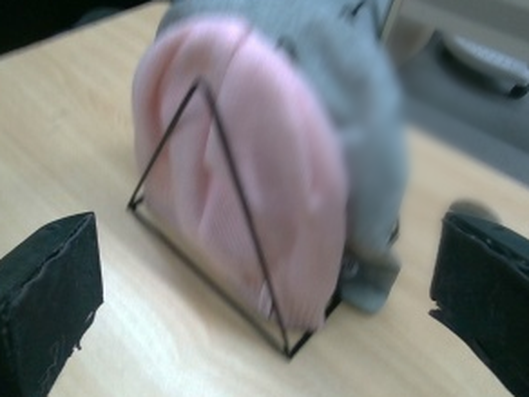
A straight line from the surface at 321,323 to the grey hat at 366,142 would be 5.6 in long.
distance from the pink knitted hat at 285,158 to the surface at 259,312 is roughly 5.9 in
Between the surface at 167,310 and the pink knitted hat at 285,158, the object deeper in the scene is the surface at 167,310.
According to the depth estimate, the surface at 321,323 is 11.5 in from the camera.
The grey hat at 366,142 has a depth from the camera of 8.7 in.
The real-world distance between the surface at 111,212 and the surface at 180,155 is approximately 5.6 in.
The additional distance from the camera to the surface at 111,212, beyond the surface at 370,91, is 4.8 in.
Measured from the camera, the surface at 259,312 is 11.8 in away.
